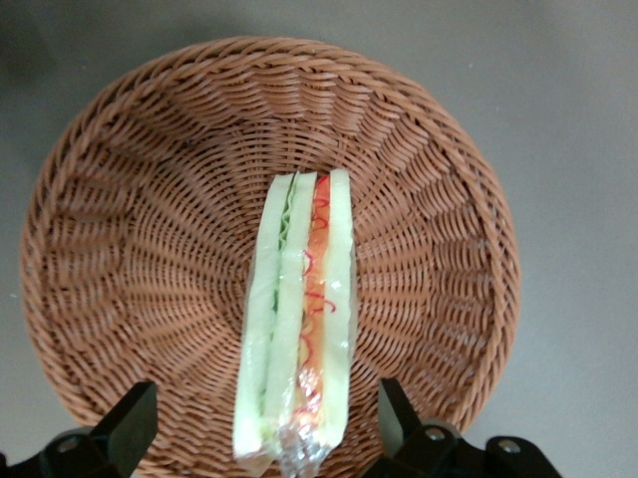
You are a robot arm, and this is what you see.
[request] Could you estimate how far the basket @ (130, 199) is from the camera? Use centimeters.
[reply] 25.5 centimeters
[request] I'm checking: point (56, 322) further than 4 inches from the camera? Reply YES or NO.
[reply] YES
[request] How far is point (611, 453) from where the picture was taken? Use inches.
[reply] 11.9 inches
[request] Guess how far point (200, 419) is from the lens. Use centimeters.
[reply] 28.2 centimeters
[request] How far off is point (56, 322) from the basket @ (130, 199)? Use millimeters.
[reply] 89 millimeters
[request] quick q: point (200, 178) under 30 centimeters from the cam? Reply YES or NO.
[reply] YES
